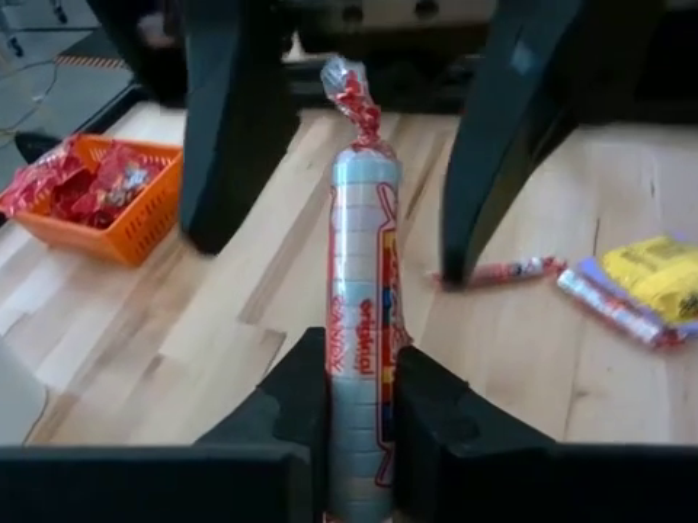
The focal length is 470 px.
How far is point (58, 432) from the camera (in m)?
0.312
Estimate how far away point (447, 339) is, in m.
0.301
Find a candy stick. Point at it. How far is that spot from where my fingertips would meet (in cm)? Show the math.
Where the fingertips would meet: pixel (347, 348), depth ≈ 11.0 cm
Candy stick: pixel (358, 276), depth ≈ 8.4 cm
Ahead = object depth - fingertip depth = 8.4 - 11.0 = -2.6 cm
Right of the fingertips ≈ 0.0 cm
Down from the fingertips ≈ -1.7 cm
Total distance = √(ahead² + right² + down²) = √((-2.6)² + 0.0² + (-1.7)²) = 3.1 cm
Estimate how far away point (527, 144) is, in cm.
8.9
